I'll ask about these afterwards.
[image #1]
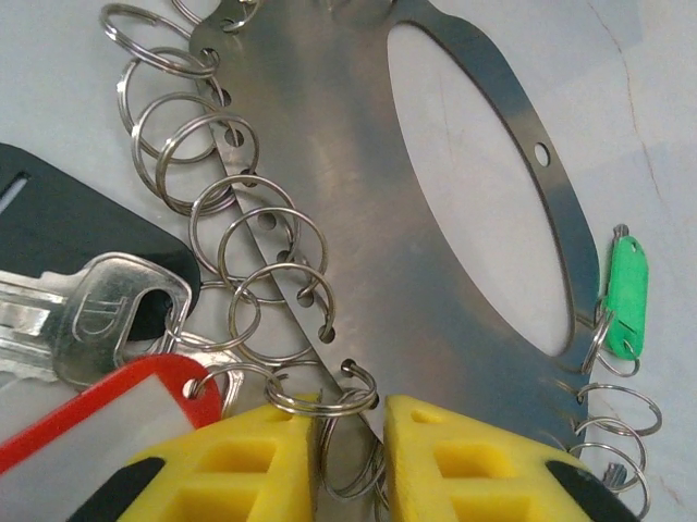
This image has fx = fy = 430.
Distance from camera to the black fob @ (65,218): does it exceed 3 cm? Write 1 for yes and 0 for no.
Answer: 1
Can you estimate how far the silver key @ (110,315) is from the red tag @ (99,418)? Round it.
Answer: Around 2 cm.
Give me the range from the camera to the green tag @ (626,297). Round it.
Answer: I'd say 16 cm.
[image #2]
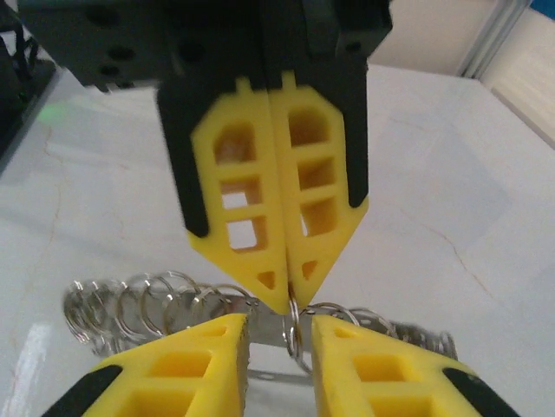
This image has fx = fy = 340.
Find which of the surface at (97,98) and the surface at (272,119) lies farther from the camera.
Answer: The surface at (97,98), it's more distant.
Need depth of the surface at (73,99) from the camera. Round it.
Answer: The camera is 38 cm from the surface at (73,99).
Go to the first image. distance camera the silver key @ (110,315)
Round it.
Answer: It's about 8 cm away.
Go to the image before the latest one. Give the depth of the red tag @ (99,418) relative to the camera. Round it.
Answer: It's roughly 7 cm from the lens.
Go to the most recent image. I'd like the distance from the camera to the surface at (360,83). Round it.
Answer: That's 9 cm.
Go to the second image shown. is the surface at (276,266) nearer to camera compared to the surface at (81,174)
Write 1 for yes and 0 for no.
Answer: 1
